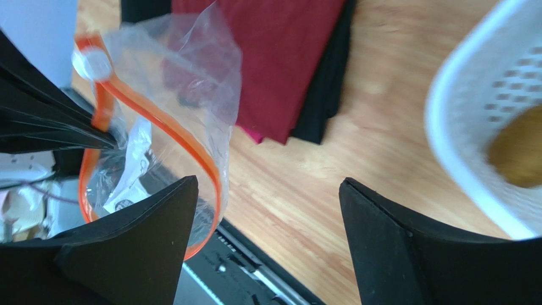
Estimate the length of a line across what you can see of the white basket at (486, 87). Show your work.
True size ~ 13.9 cm
Edge pixels: (483, 20), (483, 211)
Apparent size = 211 - 20 = 191 px
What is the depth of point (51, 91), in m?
0.188
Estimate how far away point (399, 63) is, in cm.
29.7
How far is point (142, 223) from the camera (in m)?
0.089
